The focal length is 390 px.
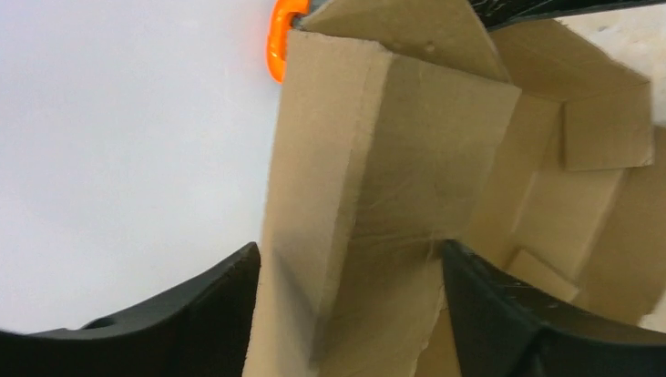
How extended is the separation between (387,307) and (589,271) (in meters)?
0.251

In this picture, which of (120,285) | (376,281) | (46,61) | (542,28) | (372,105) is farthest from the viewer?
(120,285)

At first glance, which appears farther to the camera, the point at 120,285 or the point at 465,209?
the point at 120,285

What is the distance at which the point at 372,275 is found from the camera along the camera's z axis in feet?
0.409

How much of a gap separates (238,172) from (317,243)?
49.5 cm

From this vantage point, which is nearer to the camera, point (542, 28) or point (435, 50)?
point (435, 50)

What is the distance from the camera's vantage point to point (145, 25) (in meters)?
0.485

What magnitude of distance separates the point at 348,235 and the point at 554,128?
27.6 cm

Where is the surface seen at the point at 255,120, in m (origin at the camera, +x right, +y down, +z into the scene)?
(-0.116, -0.102, 0.602)

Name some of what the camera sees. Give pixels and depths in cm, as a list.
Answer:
- paper box (390, 162): 11.1 cm

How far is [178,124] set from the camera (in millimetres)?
531

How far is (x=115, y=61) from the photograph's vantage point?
18.58 inches

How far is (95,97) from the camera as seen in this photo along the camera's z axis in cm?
46.5

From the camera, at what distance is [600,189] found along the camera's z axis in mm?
291

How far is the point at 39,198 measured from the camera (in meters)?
0.447

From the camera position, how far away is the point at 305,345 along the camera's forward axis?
0.435ft

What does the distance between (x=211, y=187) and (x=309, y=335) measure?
47.9 cm

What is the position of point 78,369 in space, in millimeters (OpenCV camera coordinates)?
(-33, 24, 52)
